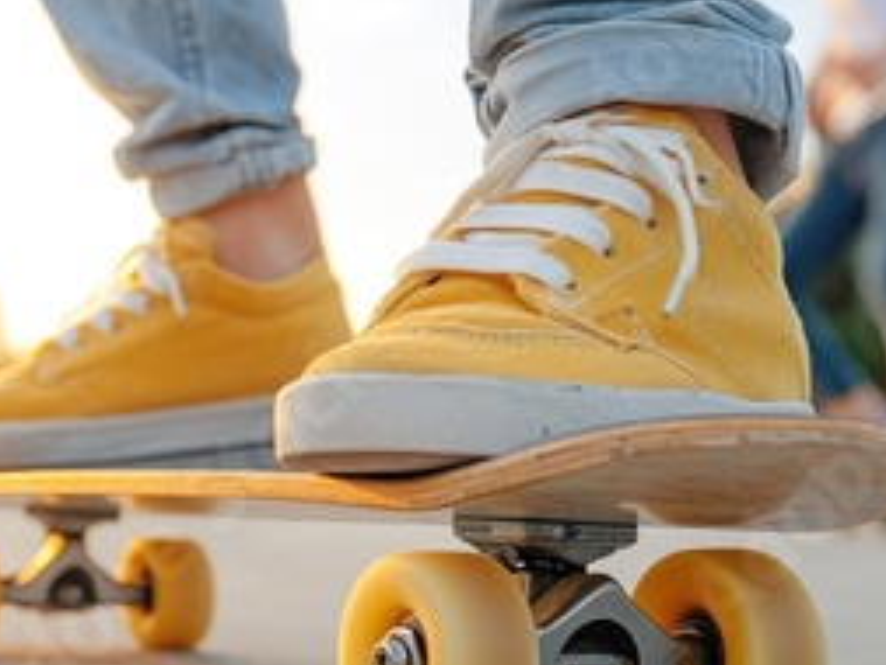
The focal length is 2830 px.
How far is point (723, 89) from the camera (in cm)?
92.6
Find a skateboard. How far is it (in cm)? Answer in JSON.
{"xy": [488, 589], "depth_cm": 85.4}
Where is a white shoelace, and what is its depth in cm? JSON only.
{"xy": [576, 176], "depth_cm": 91.3}
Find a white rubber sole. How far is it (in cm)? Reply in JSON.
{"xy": [460, 418], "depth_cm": 85.8}
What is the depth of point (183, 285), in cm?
113.6
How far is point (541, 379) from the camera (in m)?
0.864
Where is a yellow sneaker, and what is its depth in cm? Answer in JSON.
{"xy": [565, 306], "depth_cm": 89.2}
